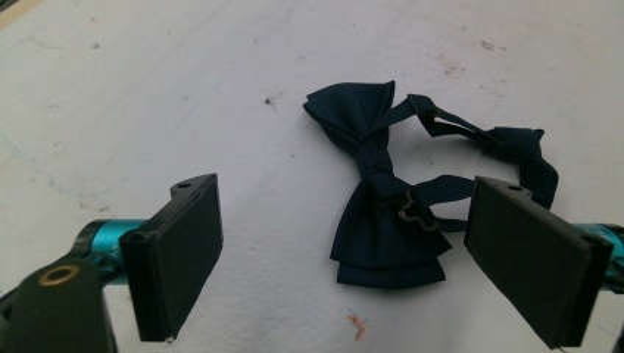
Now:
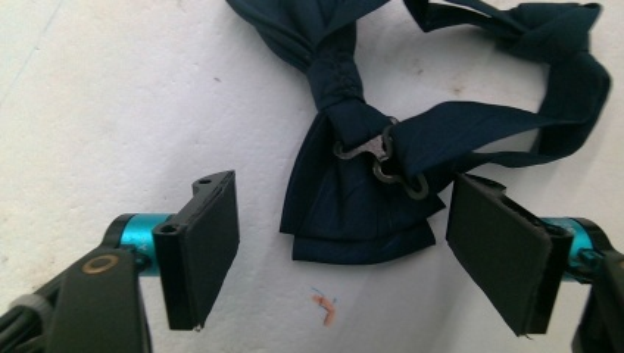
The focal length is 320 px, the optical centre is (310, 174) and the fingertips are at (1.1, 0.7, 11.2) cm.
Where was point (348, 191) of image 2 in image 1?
[380, 233]
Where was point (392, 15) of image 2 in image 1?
[412, 127]
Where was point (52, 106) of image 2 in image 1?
[178, 163]
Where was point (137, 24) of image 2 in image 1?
[245, 119]
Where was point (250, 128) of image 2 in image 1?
[312, 189]
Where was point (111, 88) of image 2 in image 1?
[220, 155]
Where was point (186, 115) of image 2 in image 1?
[268, 176]
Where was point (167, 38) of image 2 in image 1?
[263, 129]
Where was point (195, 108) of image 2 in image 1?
[275, 172]
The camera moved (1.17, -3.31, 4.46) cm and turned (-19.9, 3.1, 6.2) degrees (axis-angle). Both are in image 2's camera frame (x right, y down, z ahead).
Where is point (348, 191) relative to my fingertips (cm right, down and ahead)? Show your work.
Same point in image 1: (380, 233)
Lens distortion: small
Without the rotation = (380, 233) rotated by (19.9, -3.1, -6.2) degrees = (362, 114)
Disparity in y = 114 - 191 = -77 px
Pixels from centre = 114 - 174 = -60 px
Depth = (focal length × move down - pixels from centre × move ahead) / disparity = (320 × (-3.31) - (-60) × 4.46) / (-77) = (-1059.2 - (-267.6)) / (-77) = -791.6 / (-77) = 10.3 cm
Right of the camera = (x - centre x) × depth / focal length = (348 - 310) × 10.3 / 320 = 1.2 cm
Down from the camera = (y - centre y) × depth / focal length = (191 - 174) × 10.3 / 320 = 0.5 cm
From the fingertips = (right, down, depth) - fingertips = (1.2, 0.5, 10.3) - (1.1, 0.7, 11.2) = (0.1, -0.2, -0.9) cm
Would closing now pinch that exact spot? yes
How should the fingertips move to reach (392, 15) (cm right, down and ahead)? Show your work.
Same point in image 1: (412, 127)
Lens distortion: small, but the shift is too small to rely on once the turn is undone
Estimated depth ≈ 11.8 cm
Right of the camera = (x - centre x) × depth / focal length = (392 - 310) × 11.8 / 320 = 3.0 cm
Down from the camera = (y - centre y) × depth / focal length = (15 - 174) × 11.8 / 320 = -5.9 cm
From the fingertips = (right, down, depth) - fingertips = (3.0, -5.9, 11.8) - (1.1, 0.7, 11.2) = (1.9, -6.6, 0.6) cm
Would closing now pinch that exact spot? no
